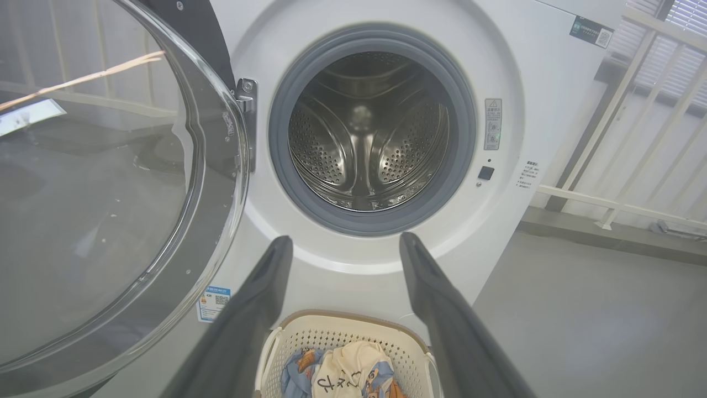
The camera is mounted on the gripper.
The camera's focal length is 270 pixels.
<question>the depth at pixel (336, 230) in mm?</question>
<answer>513 millimetres</answer>
<question>What is the distance between the camera and pixel (606, 360) in mm?</question>
<answer>769 millimetres</answer>
<question>is pixel (620, 57) behind pixel (487, 238) depth-wise</question>
<answer>yes</answer>
